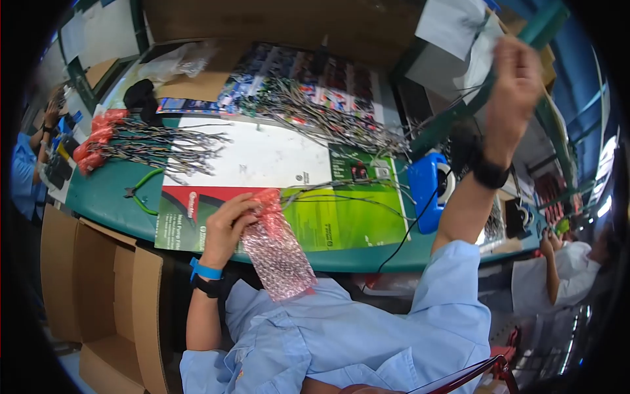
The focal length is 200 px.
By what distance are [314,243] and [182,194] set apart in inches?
11.78

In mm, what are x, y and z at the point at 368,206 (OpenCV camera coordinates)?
(112, 30, 467)

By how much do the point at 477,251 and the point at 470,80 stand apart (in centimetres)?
27.8

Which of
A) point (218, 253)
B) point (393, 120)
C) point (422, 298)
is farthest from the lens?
point (393, 120)

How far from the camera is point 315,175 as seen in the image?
0.46m

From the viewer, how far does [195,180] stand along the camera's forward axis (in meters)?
0.36

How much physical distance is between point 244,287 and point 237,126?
41.8 cm

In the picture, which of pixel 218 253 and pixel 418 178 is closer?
pixel 218 253

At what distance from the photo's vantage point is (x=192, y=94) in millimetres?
401

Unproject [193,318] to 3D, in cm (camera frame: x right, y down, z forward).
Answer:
(-22.6, 22.0, 25.3)

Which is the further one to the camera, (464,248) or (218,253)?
(218,253)

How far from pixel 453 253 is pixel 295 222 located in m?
0.30

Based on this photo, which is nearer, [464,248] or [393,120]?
[464,248]

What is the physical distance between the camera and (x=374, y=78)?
62.8 cm

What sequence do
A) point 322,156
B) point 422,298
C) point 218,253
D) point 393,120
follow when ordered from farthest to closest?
point 393,120, point 322,156, point 218,253, point 422,298

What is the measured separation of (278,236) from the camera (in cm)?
37.7

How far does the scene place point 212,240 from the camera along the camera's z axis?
0.29m

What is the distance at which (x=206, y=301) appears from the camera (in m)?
0.27

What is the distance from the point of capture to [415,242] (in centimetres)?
46.5

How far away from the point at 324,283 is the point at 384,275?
2.139 feet

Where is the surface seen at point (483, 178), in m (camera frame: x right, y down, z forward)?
(0.202, -0.020, 0.189)

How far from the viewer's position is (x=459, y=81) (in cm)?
21.8

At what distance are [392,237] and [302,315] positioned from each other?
276 mm
